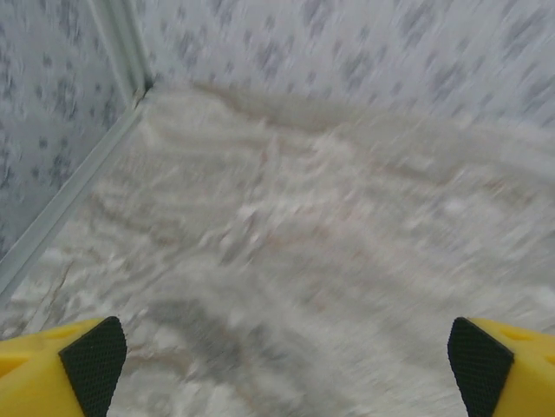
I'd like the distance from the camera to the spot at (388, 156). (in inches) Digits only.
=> 15.3
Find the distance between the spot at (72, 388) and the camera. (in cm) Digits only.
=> 7.2
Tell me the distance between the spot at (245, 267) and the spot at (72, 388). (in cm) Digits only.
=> 22.3
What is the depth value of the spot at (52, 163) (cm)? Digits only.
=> 39.1
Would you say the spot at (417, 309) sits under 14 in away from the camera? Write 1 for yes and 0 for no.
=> 1
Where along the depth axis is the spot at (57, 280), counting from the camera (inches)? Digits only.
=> 11.1
